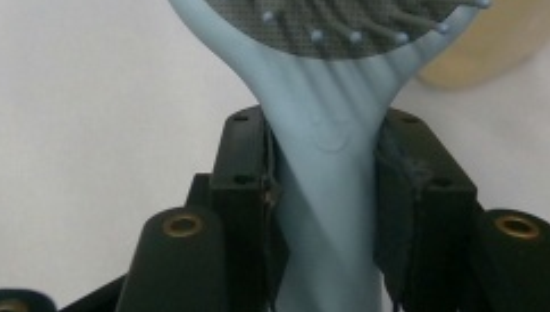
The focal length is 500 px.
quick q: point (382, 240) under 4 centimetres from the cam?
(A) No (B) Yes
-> (A) No
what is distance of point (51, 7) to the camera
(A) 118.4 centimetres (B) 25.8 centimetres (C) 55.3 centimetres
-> (B) 25.8 centimetres
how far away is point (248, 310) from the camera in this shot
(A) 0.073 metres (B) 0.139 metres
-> (A) 0.073 metres
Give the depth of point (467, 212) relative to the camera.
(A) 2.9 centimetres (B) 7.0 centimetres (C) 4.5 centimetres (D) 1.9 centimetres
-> (B) 7.0 centimetres
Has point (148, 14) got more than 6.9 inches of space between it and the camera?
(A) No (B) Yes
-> (B) Yes
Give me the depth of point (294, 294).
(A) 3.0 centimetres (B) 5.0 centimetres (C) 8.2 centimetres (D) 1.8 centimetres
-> (C) 8.2 centimetres
